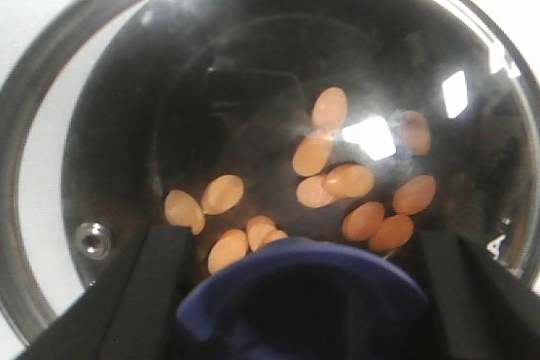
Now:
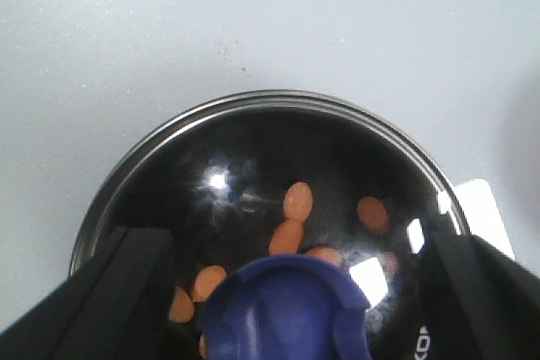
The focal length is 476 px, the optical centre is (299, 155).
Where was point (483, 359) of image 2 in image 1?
on the gripper
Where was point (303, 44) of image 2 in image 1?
out of view
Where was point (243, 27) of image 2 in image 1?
out of view
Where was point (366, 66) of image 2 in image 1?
out of view
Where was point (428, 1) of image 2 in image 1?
out of view
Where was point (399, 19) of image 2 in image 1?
out of view
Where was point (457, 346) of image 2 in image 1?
on the gripper
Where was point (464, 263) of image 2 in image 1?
on the gripper
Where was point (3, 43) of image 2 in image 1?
out of view
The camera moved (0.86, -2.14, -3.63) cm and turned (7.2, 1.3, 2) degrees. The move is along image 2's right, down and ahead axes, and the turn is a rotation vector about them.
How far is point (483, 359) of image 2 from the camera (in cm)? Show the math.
Match in image 1: it moves with the camera, so can't triangulate
Depth: about 7.6 cm
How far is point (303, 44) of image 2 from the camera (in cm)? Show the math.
Match in image 1: out of view, so can't triangulate
Depth: about 28.8 cm
